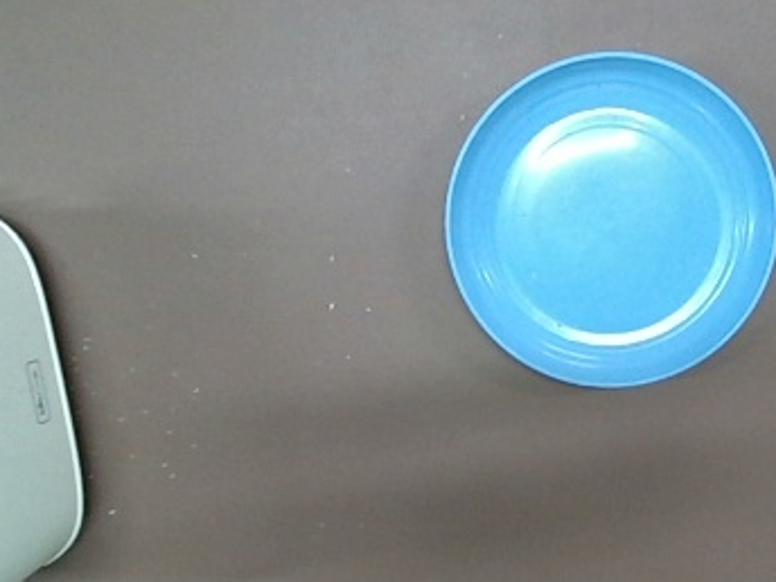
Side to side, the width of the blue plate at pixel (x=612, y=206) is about 198 mm.
